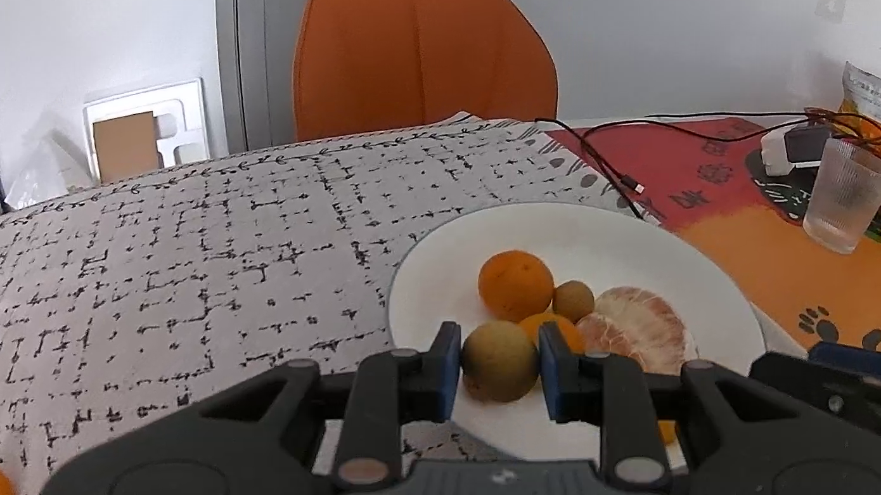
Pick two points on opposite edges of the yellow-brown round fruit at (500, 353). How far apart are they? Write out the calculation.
True span ≈ 2.4 cm
Edge pixels: (500, 321), (500, 401)
Span in pixels = 401 - 321 = 80 px
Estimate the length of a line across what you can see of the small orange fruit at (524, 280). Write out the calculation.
True span ≈ 4.1 cm
Edge pixels: (482, 298), (549, 270)
Span in pixels = √((549 - 482)² + (298 - 270)²) = 73 px
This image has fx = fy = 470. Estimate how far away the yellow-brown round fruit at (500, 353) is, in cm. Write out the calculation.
Distance from the camera = focal length · true span / span in pixels = 470 · 2.4 / 80 = 14.1 cm
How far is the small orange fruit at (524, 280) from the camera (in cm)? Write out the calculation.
Distance from the camera = focal length · true span / span in pixels = 470 · 4.1 / 73 = 26.4 cm
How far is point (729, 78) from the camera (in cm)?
82.1
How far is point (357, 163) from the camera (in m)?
0.428
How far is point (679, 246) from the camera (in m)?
0.303
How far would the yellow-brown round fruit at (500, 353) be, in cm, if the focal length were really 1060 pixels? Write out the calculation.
Distance from the camera = focal length · true span / span in pixels = 1060 · 2.4 / 80 = 31.8 cm
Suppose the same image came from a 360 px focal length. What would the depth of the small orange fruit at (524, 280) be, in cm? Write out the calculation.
Distance from the camera = focal length · true span / span in pixels = 360 · 4.1 / 73 = 20.2 cm
